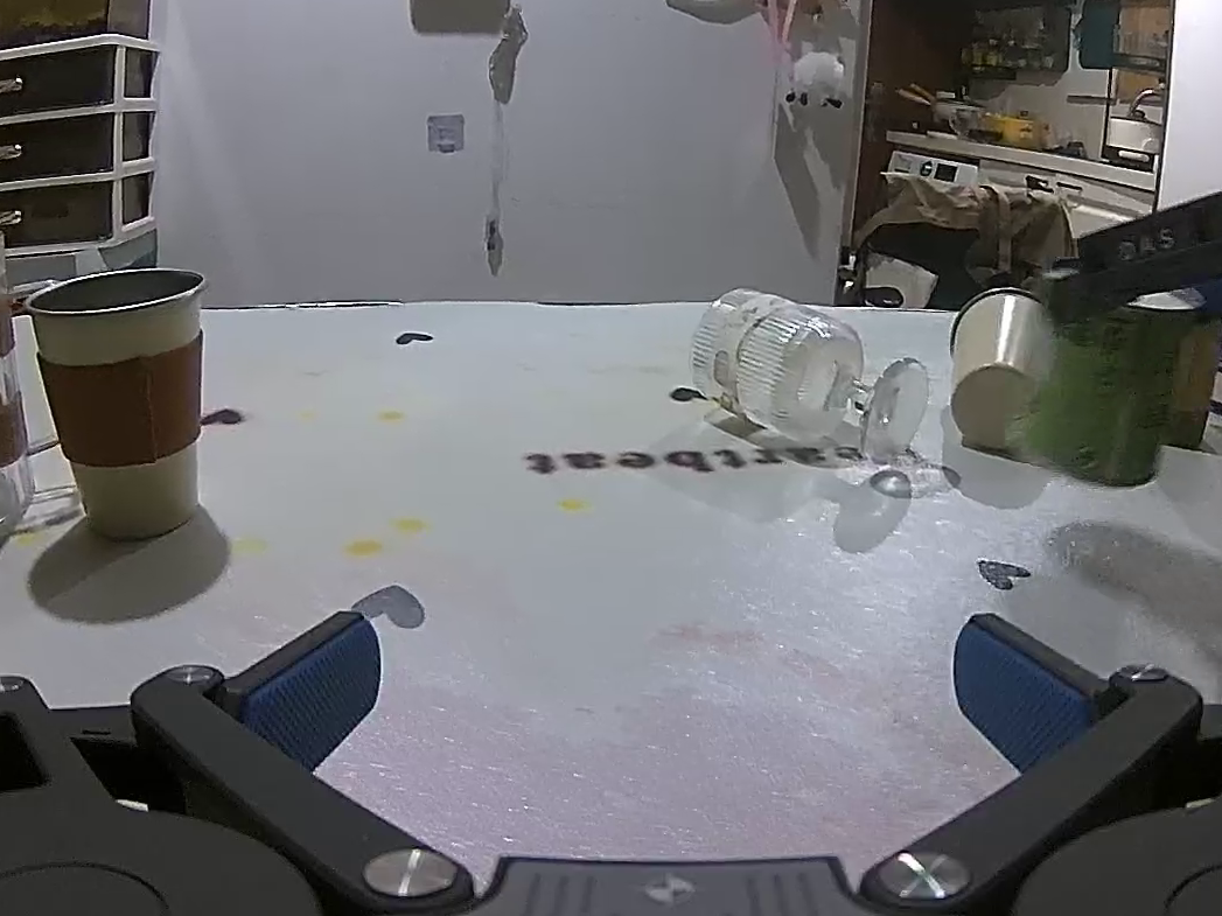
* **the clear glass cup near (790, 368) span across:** 6.8cm
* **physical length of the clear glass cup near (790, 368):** 13.5cm
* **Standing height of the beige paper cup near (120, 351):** 10.3cm
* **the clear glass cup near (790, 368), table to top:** 6.7cm
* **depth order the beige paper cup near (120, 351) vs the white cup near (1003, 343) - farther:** the white cup
